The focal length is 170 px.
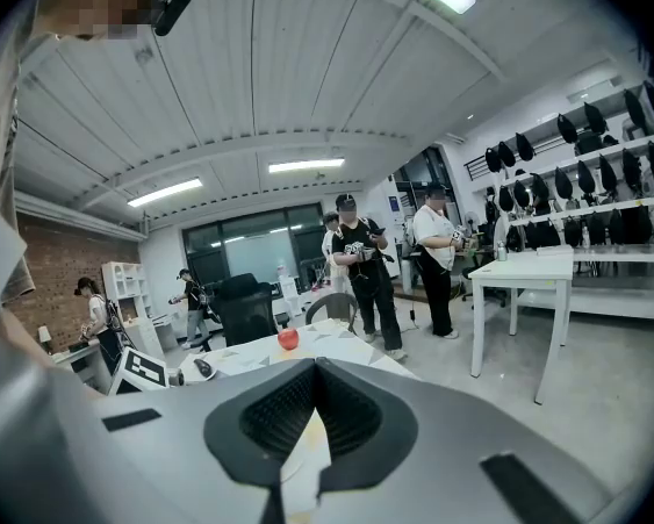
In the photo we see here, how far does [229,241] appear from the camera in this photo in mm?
3790

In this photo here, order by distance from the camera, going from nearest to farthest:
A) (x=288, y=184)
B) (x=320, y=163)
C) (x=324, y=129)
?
(x=324, y=129), (x=320, y=163), (x=288, y=184)

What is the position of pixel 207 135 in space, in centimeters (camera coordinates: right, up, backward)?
(-146.2, 162.2, -166.8)

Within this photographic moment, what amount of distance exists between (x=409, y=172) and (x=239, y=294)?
6253 mm

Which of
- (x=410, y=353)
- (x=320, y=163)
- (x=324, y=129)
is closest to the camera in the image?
(x=410, y=353)

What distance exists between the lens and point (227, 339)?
125.0 centimetres

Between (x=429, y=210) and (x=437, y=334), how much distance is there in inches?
49.91

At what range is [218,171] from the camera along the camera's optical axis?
2.482 m

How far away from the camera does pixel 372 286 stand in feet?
5.172

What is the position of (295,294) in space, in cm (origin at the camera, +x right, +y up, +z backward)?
(-65.1, -67.7, -357.0)

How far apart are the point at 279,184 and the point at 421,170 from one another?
16.294ft

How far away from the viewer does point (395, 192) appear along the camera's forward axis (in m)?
4.965

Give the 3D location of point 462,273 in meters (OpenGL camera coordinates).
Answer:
(1.975, -0.145, -2.223)

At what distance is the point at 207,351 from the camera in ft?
3.146

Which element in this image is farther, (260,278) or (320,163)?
(260,278)

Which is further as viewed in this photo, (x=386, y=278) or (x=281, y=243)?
(x=281, y=243)

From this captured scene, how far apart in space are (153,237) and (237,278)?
3.743 metres

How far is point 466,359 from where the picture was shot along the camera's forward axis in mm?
1153

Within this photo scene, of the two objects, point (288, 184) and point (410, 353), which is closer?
point (410, 353)

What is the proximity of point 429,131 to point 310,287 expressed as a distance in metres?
4.025

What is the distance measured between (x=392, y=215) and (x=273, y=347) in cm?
499.4

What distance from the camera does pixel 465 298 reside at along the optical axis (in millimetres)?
2284

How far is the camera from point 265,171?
2.956 m
